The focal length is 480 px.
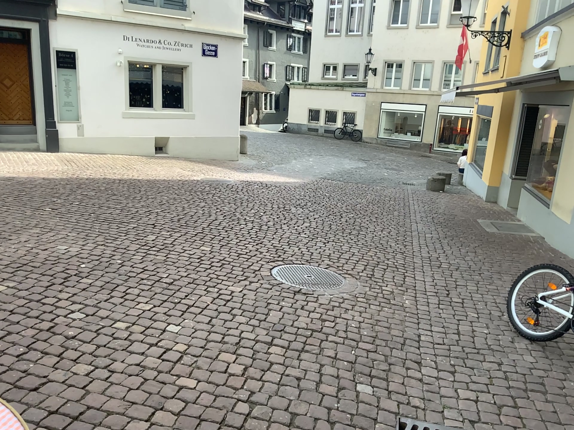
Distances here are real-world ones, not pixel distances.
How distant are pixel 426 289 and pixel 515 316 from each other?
975 mm

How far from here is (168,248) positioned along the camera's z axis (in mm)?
4789

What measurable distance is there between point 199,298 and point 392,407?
1705 mm

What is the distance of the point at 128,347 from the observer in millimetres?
2830

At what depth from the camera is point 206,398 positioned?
243cm

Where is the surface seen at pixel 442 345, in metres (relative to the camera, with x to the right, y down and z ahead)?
(1.14, 0.93, 3.42)

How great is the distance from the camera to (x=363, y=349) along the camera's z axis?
126 inches

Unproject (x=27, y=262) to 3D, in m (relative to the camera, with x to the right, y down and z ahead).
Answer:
(-2.12, 0.39, 3.96)

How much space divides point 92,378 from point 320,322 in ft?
5.39

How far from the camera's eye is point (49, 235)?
4770 millimetres

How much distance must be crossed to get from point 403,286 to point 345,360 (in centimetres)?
179

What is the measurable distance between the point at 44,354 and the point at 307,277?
2367mm

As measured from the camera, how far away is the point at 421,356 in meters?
3.22

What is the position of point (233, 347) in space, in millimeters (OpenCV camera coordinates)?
(-307, 824, 2982)

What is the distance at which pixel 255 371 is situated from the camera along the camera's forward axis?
273 centimetres

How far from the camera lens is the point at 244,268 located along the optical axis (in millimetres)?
4473

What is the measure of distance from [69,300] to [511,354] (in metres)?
3.12

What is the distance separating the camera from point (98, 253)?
14.4 feet
